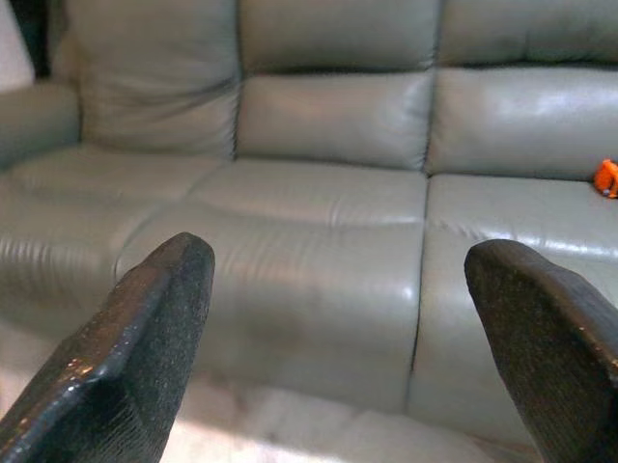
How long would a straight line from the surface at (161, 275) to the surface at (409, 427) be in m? 0.910
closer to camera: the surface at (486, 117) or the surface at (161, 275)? surface at (161, 275)
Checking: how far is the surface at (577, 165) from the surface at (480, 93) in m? 0.263
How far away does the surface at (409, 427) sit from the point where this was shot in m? 0.843
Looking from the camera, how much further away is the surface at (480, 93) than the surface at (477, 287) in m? 0.788
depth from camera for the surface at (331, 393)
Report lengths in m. 0.775
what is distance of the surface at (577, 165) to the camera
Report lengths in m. 0.855
